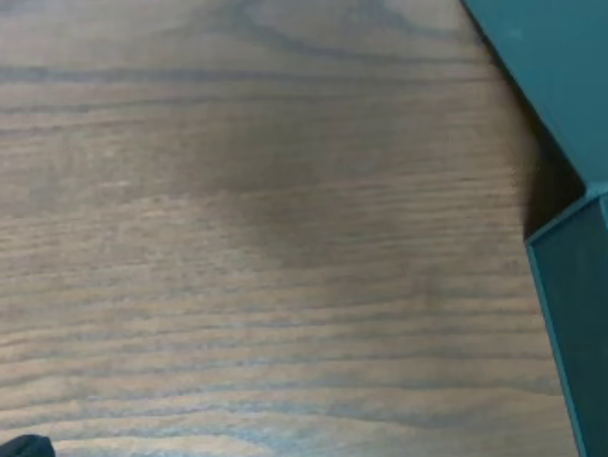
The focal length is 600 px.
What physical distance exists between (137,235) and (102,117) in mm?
75

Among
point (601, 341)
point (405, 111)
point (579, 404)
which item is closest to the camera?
point (601, 341)

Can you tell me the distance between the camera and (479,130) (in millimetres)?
355

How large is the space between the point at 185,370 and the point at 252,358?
0.117 feet

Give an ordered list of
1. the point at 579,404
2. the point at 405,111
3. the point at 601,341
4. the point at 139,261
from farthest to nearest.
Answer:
the point at 405,111
the point at 139,261
the point at 579,404
the point at 601,341

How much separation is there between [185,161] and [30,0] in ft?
0.47

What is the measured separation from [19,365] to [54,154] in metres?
0.12

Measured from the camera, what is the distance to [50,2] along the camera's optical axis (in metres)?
0.38

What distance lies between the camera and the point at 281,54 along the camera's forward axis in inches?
14.49

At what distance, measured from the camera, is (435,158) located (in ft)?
1.15

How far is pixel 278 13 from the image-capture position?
0.38 m

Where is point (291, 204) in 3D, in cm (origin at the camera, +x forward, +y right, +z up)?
(34.2, -0.7, 1.3)

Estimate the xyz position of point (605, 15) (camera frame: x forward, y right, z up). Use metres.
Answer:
(0.353, 0.179, 0.126)

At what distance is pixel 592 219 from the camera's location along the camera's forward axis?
10.57 inches

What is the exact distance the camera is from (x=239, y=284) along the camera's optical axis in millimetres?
330

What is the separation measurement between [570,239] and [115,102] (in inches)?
10.34

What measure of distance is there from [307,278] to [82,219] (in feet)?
0.43

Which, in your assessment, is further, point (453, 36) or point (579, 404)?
point (453, 36)

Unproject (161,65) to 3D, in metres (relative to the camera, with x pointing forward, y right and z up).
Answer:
(0.366, -0.084, 0.096)

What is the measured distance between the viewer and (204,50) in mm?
368

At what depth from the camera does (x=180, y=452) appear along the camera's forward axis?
0.31m

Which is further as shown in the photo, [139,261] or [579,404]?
[139,261]
